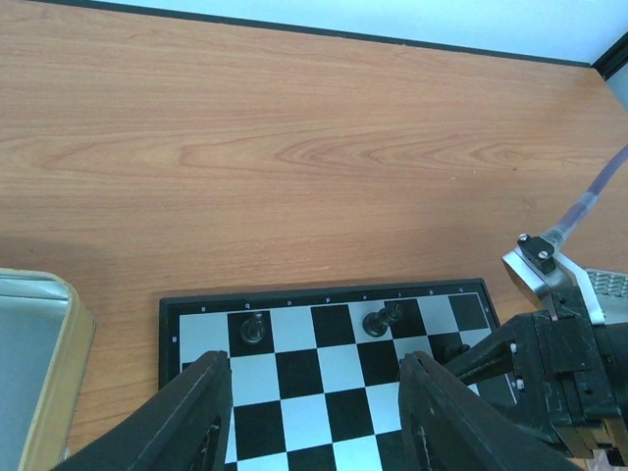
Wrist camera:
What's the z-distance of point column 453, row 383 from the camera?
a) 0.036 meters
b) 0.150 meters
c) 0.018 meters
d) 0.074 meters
d)

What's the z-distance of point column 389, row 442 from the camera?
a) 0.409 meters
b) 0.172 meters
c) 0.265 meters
c)

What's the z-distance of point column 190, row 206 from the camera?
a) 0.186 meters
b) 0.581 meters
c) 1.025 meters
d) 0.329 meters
d)

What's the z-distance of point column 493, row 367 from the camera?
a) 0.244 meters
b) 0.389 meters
a)

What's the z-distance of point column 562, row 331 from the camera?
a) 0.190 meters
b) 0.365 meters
a)

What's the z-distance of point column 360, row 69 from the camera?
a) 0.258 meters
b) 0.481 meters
b)

